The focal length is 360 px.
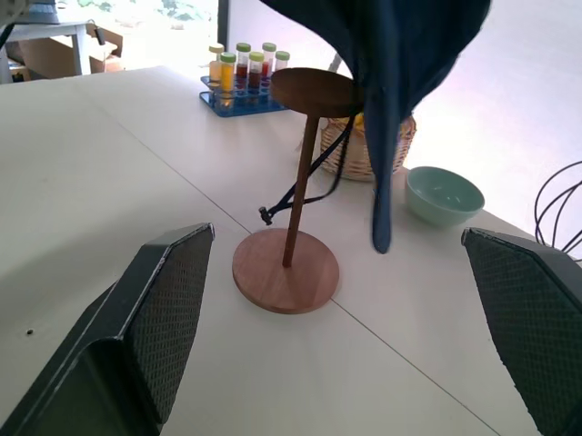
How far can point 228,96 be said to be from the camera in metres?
0.786

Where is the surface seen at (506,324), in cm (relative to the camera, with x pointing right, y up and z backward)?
(5.1, -2.5, -8.2)

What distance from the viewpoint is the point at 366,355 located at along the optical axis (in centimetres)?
38.5

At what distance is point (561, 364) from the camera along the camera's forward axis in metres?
0.065

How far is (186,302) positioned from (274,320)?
1.104 ft

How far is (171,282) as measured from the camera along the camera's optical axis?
0.240 ft

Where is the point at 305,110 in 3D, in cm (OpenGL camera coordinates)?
(1.6, 8.6, -28.8)

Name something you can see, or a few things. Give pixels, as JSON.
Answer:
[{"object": "pale green bowl", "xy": [444, 195]}, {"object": "dark chin cord", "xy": [342, 163]}]

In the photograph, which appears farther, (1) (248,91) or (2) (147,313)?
(1) (248,91)

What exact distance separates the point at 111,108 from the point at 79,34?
75.6 cm

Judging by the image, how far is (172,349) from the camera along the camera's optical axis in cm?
7.3

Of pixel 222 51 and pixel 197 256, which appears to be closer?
pixel 197 256

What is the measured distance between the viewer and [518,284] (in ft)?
0.256

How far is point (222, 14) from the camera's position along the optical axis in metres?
1.177

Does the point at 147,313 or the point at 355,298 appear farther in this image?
the point at 355,298

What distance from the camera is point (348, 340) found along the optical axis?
0.398 meters

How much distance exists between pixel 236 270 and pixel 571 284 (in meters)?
0.398

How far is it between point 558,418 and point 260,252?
16.42 inches
